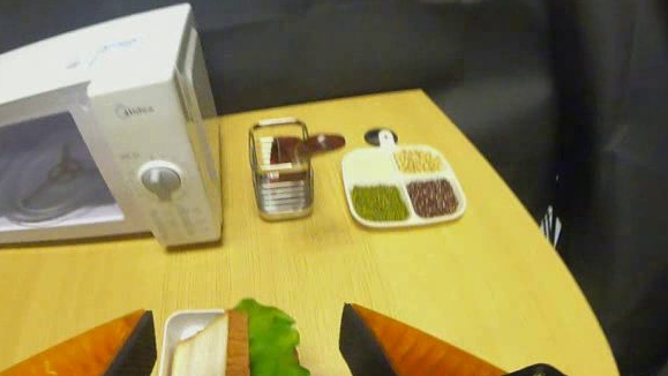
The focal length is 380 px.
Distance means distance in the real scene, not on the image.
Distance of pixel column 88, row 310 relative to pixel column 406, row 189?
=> 17.8 in
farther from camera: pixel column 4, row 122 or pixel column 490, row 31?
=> pixel column 490, row 31
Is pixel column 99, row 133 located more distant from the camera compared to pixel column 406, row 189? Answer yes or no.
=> no
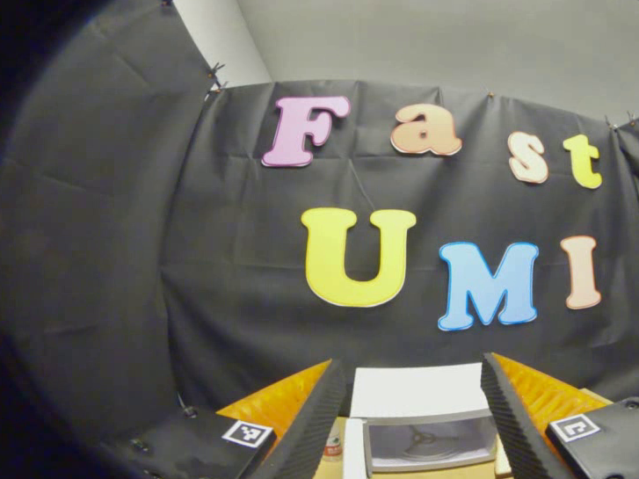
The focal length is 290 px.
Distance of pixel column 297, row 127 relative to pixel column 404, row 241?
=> 24.4 in
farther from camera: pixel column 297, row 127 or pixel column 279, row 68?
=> pixel column 279, row 68
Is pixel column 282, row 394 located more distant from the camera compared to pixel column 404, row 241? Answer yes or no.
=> no
